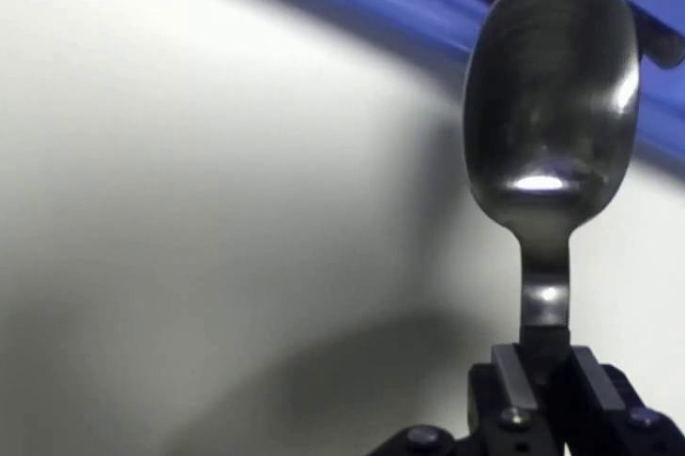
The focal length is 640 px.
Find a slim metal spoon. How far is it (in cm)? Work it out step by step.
Pixel: (552, 73)
Opposite edges: (466, 158), (628, 163)
Size in the image = √((628 − 466)² + (163 − 158)²) = 162 px
Actual size ≈ 4.0 cm
Depth = focal length × actual size ÷ size in the image = 640 × 4.0 ÷ 162 = 15.8 cm
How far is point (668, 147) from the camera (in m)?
0.228
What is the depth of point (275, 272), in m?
0.264
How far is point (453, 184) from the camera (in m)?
0.264
